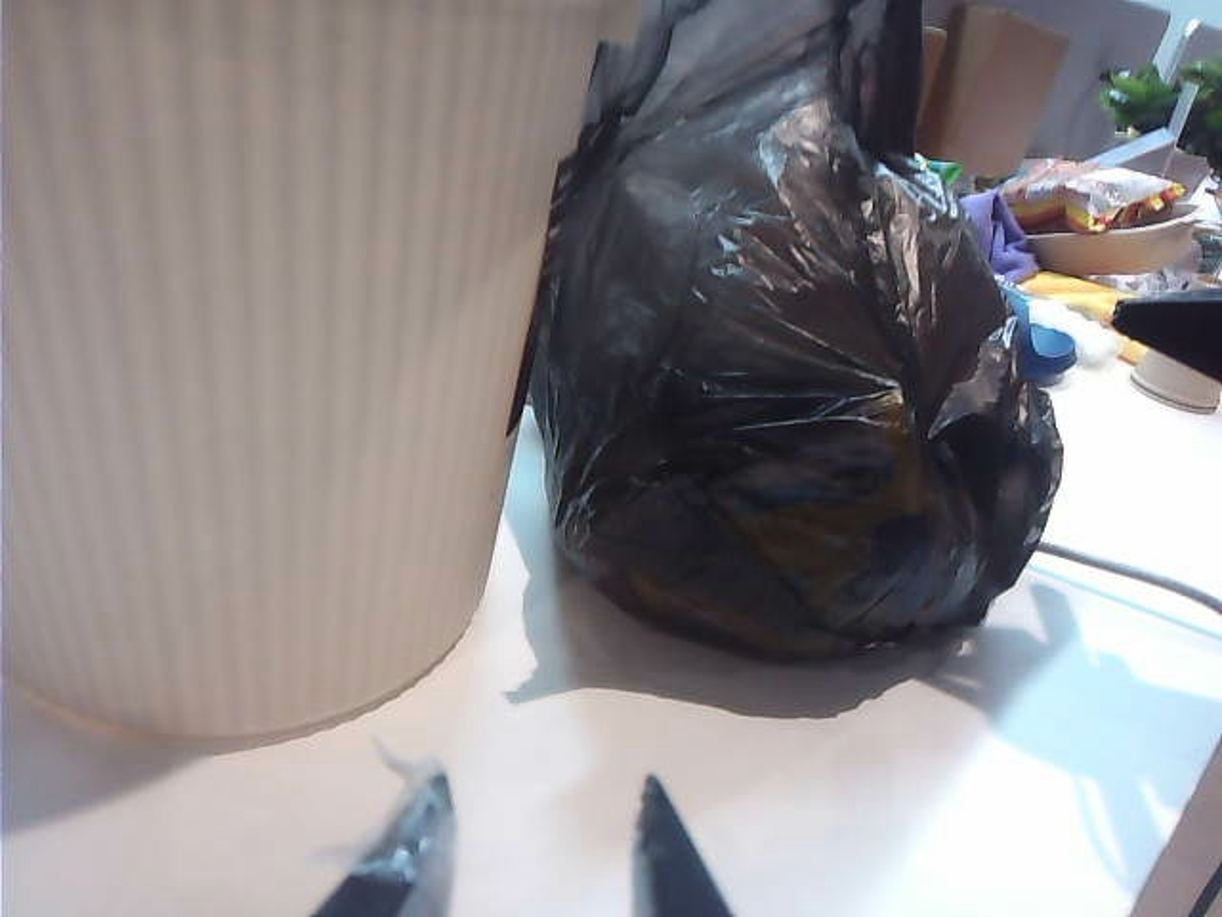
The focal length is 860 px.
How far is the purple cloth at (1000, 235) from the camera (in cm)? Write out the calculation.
Real span ≈ 10.3 cm
Opposite edges: (980, 196), (1023, 281)
Span in pixels = √((1023 − 980)² + (281 − 196)²) = 95 px
Depth = focal length × real span / span in pixels = 860 × 10.3 / 95 = 93.2 cm
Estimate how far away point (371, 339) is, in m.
0.227
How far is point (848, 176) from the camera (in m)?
0.360
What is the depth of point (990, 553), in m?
0.381
